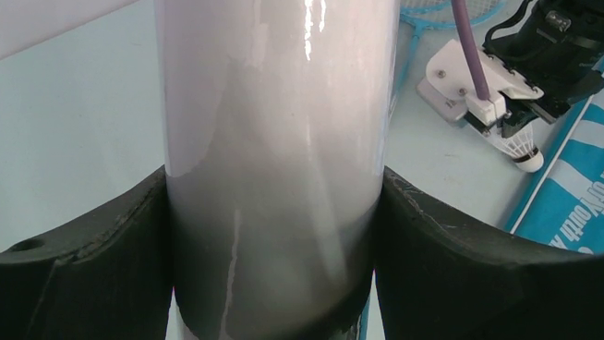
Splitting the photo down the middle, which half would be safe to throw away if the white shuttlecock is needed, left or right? left
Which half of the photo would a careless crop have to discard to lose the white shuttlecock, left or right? right
